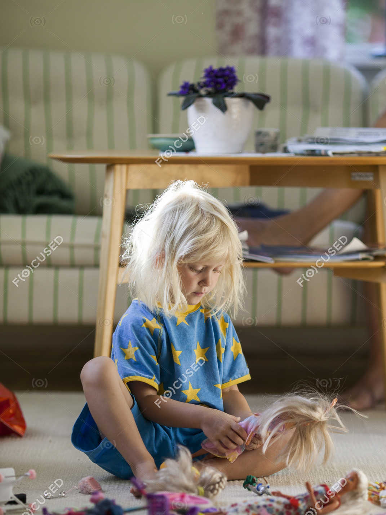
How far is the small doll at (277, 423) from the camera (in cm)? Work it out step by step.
Edges: (203, 440), (330, 454)
Physical size ~ 20.6 cm
Size in pixels = sqrt((330 - 203)**2 + (454 - 440)**2) = 128 px
Focal length ~ 1410 px
Depth = focal length * physical size / size in pixels = 1410 * 20.6 / 128 = 226.9 cm
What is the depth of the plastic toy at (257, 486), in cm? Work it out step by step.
Edges: (243, 481), (271, 495)
Physical size ~ 5.1 cm
Size in pixels = sqrt((271 - 243)**2 + (495 - 481)**2) = 31 px
Depth = focal length * physical size / size in pixels = 1410 * 5.1 / 31 = 232.0 cm
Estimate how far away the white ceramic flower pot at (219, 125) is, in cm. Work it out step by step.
Edges: (187, 118), (253, 118)
Physical size ~ 12.5 cm
Size in pixels = 253 - 187 = 66 px
Depth = focal length * physical size / size in pixels = 1410 * 12.5 / 66 = 267.0 cm
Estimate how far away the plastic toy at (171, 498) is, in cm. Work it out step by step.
Edges: (130, 489), (212, 506)
Physical size ~ 12.9 cm
Size in pixels = sqrt((212 - 130)**2 + (506 - 489)**2) = 84 px
Depth = focal length * physical size / size in pixels = 1410 * 12.9 / 84 = 216.5 cm
